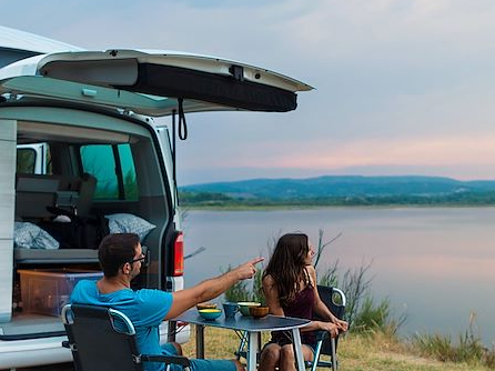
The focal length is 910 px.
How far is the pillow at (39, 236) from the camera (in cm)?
503.1
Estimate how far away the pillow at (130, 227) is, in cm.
528.1
